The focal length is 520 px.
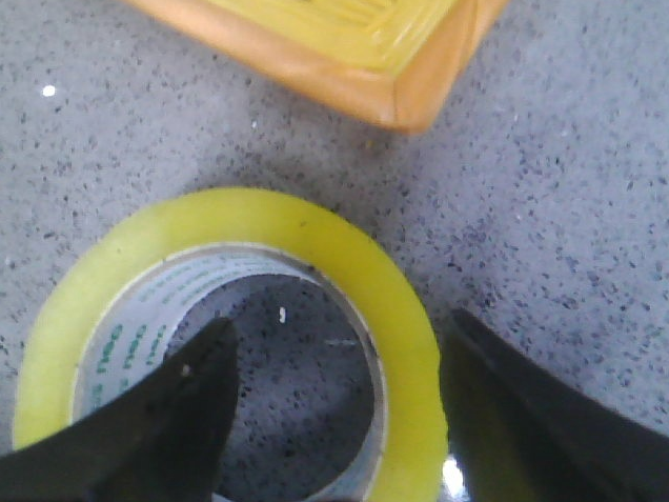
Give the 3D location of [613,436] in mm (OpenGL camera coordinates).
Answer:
(34, -23, -65)

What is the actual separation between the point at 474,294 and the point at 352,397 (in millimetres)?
54

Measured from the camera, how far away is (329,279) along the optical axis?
13.5 centimetres

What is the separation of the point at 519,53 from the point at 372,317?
0.394 ft

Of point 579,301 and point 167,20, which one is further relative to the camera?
point 579,301

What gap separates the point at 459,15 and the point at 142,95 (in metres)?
0.13

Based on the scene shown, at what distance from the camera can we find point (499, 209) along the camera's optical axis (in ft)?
0.59

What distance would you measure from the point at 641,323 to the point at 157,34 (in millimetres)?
203

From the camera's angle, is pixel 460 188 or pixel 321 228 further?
pixel 460 188

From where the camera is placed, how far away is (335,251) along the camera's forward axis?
0.445 ft

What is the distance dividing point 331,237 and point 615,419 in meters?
0.08

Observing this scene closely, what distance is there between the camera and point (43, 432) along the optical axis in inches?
5.28

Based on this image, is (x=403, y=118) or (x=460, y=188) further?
(x=460, y=188)

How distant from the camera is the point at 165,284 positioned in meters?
0.15

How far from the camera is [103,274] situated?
0.14 metres

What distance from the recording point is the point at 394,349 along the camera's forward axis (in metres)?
0.13

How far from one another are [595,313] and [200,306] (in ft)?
0.44

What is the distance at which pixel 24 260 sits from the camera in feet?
0.63

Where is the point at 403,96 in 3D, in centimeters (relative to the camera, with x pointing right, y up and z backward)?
(1.6, 3.7, -12.1)

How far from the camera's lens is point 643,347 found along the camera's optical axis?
17.1 cm

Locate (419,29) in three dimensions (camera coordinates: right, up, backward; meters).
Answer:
(0.022, 0.058, -0.135)
